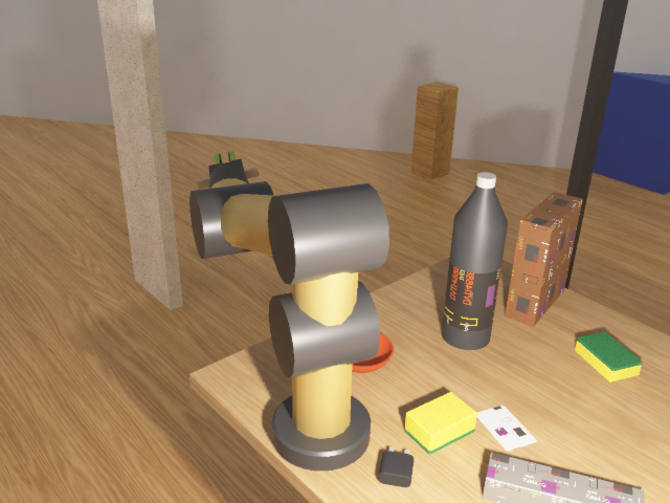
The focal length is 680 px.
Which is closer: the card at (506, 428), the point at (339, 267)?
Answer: The point at (339, 267)
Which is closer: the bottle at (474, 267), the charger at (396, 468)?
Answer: The charger
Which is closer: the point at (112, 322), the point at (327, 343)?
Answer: The point at (327, 343)
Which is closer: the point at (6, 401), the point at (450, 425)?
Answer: The point at (450, 425)
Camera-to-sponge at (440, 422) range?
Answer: 98 centimeters
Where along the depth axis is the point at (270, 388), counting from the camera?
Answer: 110 centimeters
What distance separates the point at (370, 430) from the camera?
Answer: 97 centimeters
